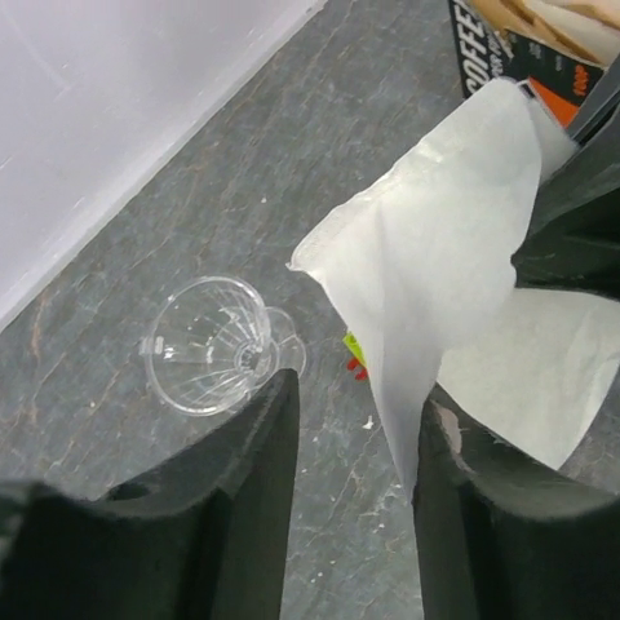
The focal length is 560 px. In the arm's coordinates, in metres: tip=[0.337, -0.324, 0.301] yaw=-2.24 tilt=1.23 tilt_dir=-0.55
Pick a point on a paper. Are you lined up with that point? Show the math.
Paper: pixel (407, 251)
Where the gripper would land if it went straight down: (483, 456)
Error right in the image ≈ 0.022 m (measured in the arm's xy plane; from this camera angle, the point appears left of the landing spot)
Error up in the image ≈ 0.027 m
Image right, in the arm's axes = (cos(yaw), sin(yaw)) = (cos(-2.24), sin(-2.24)) = (-0.620, -0.784)
Image up, in the arm's axes = (-sin(yaw), cos(yaw)) = (0.784, -0.620)
Move = error right × image right + error up × image up = 0.022 × (-0.620, -0.784) + 0.027 × (0.784, -0.620) = (0.008, -0.034) m
Target = tip + move = (0.337, -0.324) + (0.008, -0.034) = (0.345, -0.358) m
Distance to move = √(0.008² + (-0.034)²) = 0.035 m
Lined up (within 0.02 m)? 0.035 ≥ 0.02, so no
